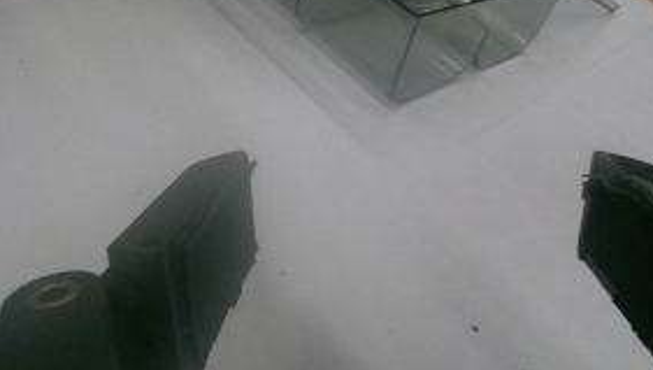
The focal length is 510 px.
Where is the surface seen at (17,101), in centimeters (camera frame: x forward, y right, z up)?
(17.3, -9.9, 2.7)

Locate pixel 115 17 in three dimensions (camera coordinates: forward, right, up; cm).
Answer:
(21.3, -8.5, 6.8)

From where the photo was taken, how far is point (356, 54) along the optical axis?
210mm

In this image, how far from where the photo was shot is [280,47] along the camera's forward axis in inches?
8.75

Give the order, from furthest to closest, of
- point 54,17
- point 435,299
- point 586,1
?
point 586,1 → point 54,17 → point 435,299

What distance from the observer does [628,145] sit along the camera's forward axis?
0.228 meters

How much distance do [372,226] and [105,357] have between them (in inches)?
4.59

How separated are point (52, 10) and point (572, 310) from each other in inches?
8.78

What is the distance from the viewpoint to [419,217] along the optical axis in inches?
6.78

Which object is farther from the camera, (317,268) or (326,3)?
(326,3)

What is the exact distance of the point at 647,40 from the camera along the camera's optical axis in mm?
316

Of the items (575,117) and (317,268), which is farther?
(575,117)

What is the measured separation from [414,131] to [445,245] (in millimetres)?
55

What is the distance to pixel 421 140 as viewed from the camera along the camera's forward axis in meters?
0.200

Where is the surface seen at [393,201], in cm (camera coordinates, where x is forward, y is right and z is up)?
(17.6, 2.4, -0.6)

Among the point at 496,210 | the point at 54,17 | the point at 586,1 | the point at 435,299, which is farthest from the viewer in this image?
the point at 586,1

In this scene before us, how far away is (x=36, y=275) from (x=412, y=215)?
11.0cm

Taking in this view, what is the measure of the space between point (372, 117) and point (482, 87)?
67 millimetres

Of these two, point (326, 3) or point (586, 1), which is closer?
point (326, 3)

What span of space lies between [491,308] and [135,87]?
144 millimetres

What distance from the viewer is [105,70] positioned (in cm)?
19.1

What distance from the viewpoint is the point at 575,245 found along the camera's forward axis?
178 millimetres

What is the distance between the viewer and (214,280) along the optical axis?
81 mm
